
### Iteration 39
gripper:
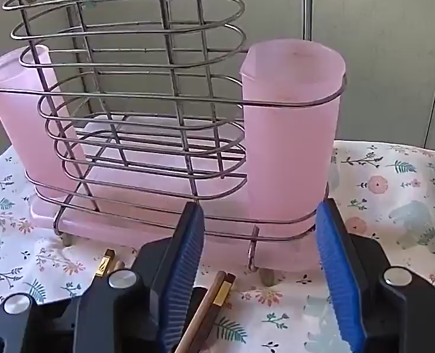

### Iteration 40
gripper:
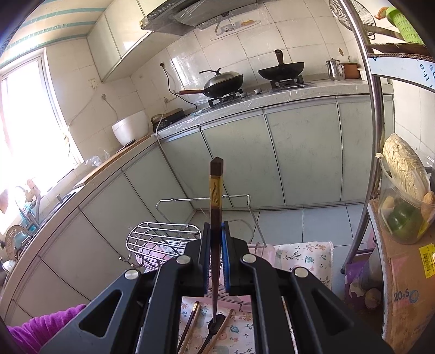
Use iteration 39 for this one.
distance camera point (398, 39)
Its depth is about 0.826 m.

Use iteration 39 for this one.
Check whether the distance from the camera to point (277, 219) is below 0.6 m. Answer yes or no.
yes


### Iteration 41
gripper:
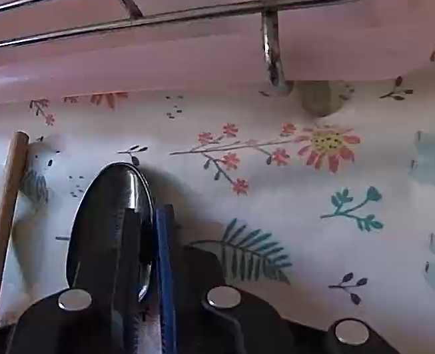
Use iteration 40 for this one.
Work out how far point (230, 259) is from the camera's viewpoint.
Estimated at 0.081 m.


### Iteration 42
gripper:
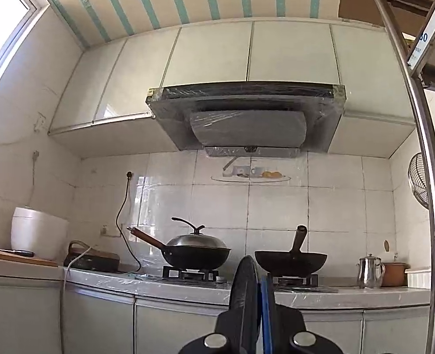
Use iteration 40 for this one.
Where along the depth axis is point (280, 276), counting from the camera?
Maybe 0.070 m.

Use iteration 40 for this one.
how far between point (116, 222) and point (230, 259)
Just about 0.953 m.

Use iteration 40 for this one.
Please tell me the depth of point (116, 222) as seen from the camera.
0.818 m or so.

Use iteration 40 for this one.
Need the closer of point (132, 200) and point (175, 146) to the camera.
Point (132, 200) is closer to the camera.

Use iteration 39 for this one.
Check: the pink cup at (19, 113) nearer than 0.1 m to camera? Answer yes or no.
no

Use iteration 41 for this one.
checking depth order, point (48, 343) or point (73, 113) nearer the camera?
Point (48, 343) is closer.

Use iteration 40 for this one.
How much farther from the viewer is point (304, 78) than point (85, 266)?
0.366 m, approximately.

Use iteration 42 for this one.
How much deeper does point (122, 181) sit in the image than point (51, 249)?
Around 0.625 m deeper.

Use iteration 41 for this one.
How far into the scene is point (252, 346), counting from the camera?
0.071 m, roughly.

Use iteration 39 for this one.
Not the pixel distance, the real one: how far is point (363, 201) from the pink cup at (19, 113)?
My estimate is 0.307 m.

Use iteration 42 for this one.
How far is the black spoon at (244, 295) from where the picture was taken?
Roughly 0.108 m.

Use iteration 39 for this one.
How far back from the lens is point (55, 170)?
0.295 m or so.

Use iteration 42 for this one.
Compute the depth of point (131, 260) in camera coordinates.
Roughly 1.491 m.

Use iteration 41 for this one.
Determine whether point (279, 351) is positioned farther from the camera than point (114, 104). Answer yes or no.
no

